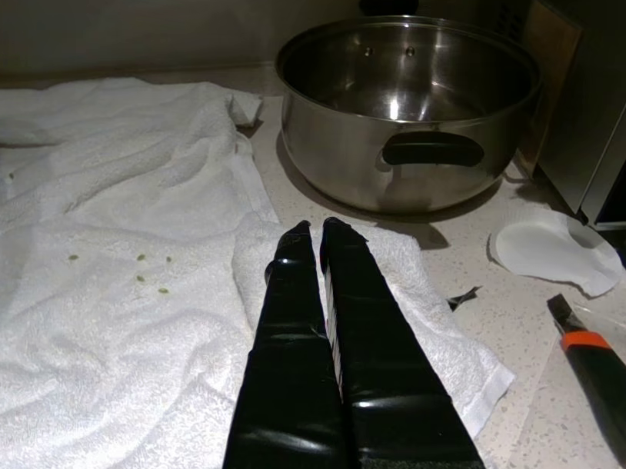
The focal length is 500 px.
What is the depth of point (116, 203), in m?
0.497
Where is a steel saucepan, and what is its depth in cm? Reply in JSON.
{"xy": [414, 87], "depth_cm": 58.4}
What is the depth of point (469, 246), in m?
0.459
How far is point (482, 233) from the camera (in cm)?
47.2
